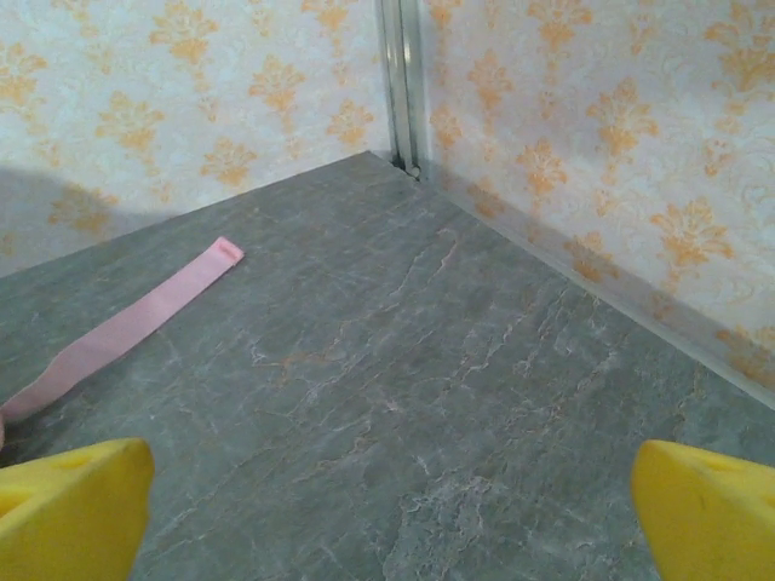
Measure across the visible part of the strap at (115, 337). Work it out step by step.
Real size: about 2.6 cm
Endpoints: (104, 321), (126, 351)
Size in pixels = sqrt((126 - 104)^2 + (351 - 321)^2) = 37 px
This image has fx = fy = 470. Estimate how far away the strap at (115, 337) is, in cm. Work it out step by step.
Distance from the camera = focal length * real size / size in pixels = 470 * 2.6 / 37 = 33.0 cm
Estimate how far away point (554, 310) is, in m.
0.328
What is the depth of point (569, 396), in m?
0.272
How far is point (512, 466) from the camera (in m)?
0.243
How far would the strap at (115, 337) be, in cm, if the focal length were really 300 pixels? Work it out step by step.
Distance from the camera = focal length * real size / size in pixels = 300 * 2.6 / 37 = 21.1 cm
